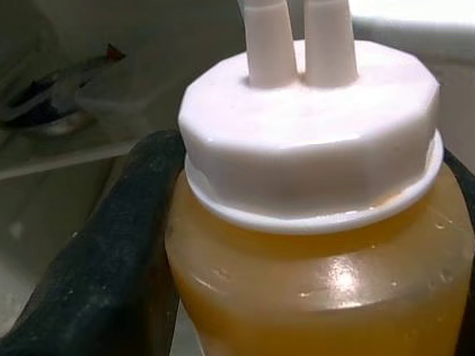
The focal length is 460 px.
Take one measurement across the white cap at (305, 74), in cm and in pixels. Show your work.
True size ≈ 3.6 cm
Opposite edges: (187, 90), (418, 59)
Size in pixels = √((418 - 187)² + (90 - 59)²) = 233 px
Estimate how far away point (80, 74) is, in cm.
52.9
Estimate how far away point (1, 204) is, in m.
0.504
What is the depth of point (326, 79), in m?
0.062
